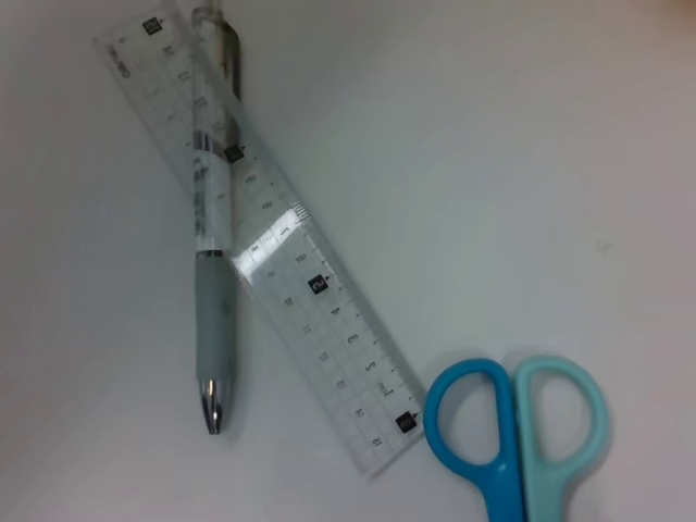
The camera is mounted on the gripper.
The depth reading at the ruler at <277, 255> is 20.9 centimeters.
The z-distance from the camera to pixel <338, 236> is 21.1 centimeters.
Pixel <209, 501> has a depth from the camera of 19.6 centimeters.
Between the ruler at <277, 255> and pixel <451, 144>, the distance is 6.7 centimeters.
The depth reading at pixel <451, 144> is 21.4 centimeters.
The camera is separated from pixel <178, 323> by 20.8 centimeters.
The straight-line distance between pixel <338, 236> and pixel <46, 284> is 9.6 centimeters.
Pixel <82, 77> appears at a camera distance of 23.0 centimeters.
